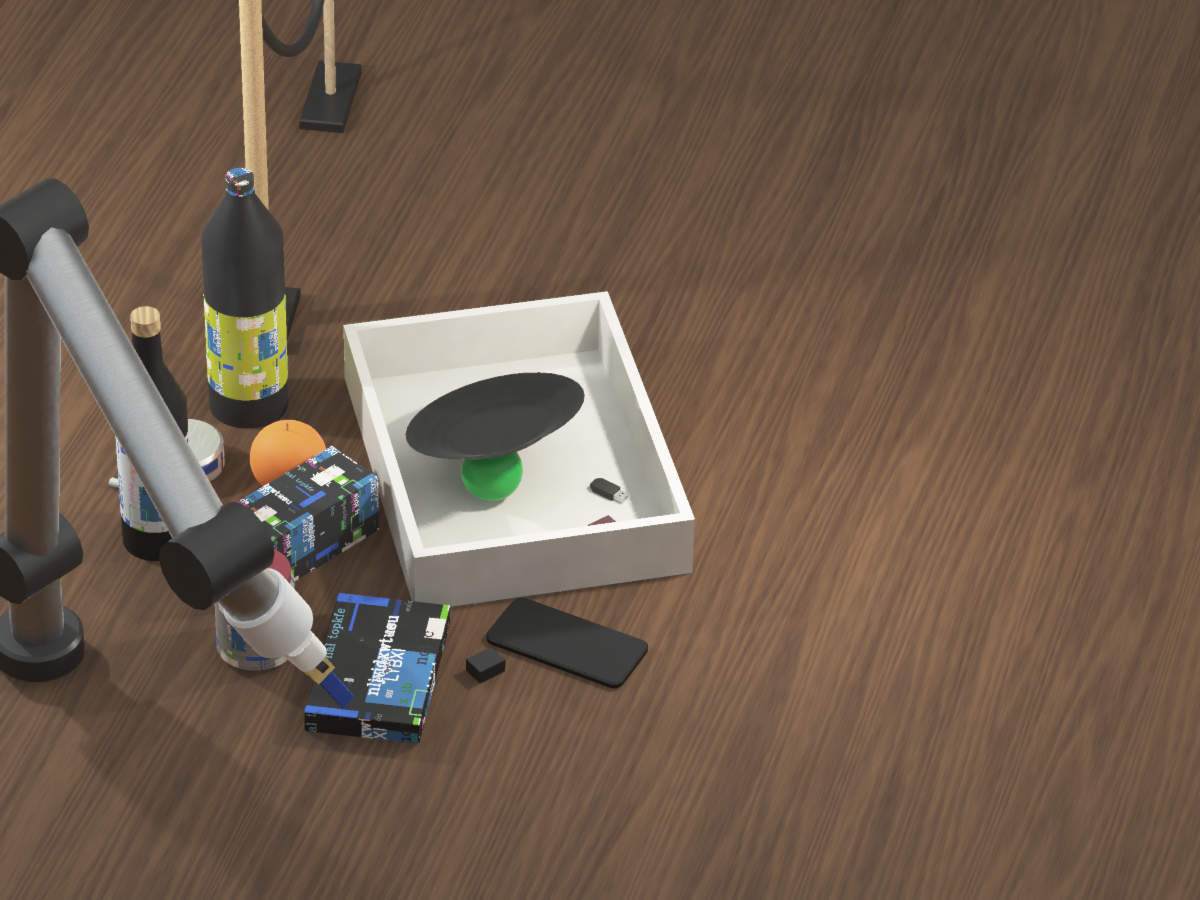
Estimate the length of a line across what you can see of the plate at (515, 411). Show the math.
Real size: about 19.6 cm
Edges: (407, 440), (583, 393)
Apparent size = sqrt((583 - 407)^2 + (440 - 393)^2) = 182 px
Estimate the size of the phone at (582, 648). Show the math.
Real size: about 15.8 cm
Edges: (498, 618), (635, 667)
Apparent size = sqrt((635 - 498)^2 + (667 - 618)^2) = 145 px
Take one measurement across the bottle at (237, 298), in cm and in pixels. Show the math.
Real size: about 8.7 cm
Edges: (204, 300), (284, 296)
Apparent size = sqrt((284 - 204)^2 + (300 - 296)^2) = 80 px
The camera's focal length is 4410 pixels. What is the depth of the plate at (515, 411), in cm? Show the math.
Depth = focal length * real size / apparent size = 4410 * 19.6 / 182 = 474.9 cm
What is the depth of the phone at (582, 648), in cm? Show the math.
Depth = focal length * real size / apparent size = 4410 * 15.8 / 145 = 480.5 cm
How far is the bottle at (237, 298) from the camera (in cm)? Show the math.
Depth = focal length * real size / apparent size = 4410 * 8.7 / 80 = 479.6 cm
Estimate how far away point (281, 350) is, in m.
4.819
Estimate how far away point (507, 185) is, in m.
5.214
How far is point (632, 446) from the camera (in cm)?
484.2
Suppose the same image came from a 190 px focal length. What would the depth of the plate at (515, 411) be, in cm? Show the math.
Depth = focal length * real size / apparent size = 190 * 19.6 / 182 = 20.5 cm
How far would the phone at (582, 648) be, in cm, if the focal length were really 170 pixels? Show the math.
Depth = focal length * real size / apparent size = 170 * 15.8 / 145 = 18.5 cm
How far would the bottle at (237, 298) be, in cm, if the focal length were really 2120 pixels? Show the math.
Depth = focal length * real size / apparent size = 2120 * 8.7 / 80 = 230.6 cm
